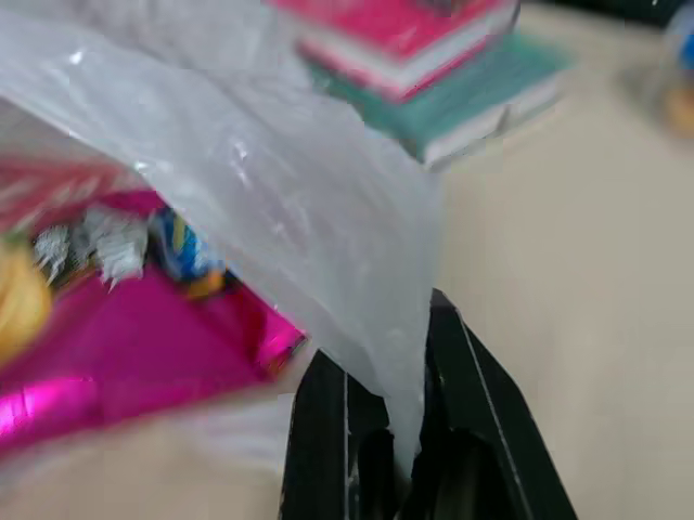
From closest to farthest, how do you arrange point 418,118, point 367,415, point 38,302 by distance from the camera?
point 367,415
point 38,302
point 418,118

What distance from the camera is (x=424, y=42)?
0.271m

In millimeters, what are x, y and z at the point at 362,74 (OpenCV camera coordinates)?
(14, -126, 290)

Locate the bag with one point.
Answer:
(325, 217)

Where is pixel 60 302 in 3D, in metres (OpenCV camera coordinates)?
(-0.114, 0.017, 0.171)

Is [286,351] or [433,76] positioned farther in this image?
[433,76]

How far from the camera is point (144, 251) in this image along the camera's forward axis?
0.619 ft

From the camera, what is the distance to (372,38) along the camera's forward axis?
0.273 metres

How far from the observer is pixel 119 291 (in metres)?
0.176

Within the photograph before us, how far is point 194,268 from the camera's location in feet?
0.627

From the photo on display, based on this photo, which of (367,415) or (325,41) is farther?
(325,41)

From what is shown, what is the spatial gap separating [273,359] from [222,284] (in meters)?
0.041

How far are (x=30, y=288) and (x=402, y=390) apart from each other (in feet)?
0.566

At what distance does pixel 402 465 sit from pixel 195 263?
0.501 feet

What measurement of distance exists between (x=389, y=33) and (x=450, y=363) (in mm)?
269

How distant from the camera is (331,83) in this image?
30.8 cm

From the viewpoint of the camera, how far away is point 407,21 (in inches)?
11.32

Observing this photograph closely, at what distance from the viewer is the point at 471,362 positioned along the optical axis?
65mm
